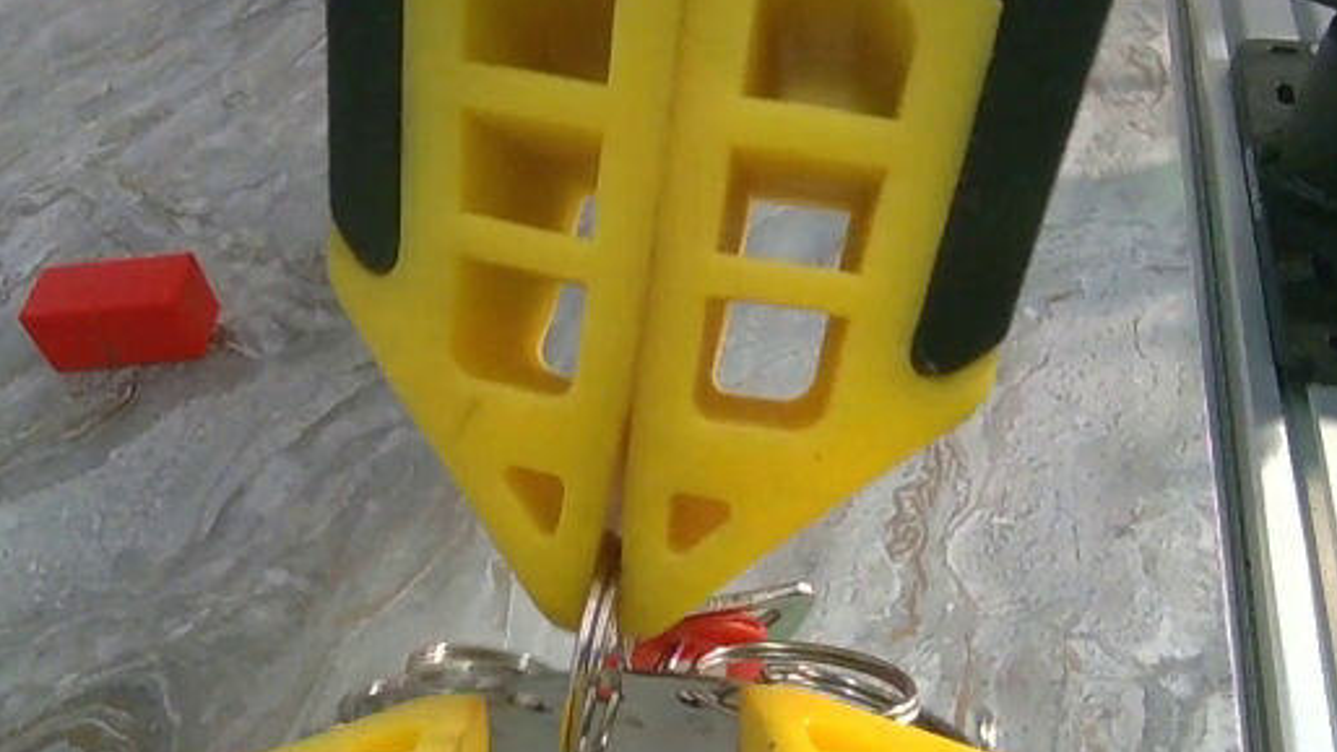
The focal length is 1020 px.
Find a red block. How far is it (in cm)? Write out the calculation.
Location: (126, 310)
Edges: (114, 262), (125, 365)
Span in the image = sqrt((125 - 114)^2 + (365 - 262)^2) = 104 px
Actual span ≈ 3.9 cm
Distance = focal length * actual span / span in the image = 1020 * 3.9 / 104 = 38.2 cm
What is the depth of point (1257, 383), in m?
0.33
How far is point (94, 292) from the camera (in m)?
0.37
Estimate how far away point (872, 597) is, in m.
0.29
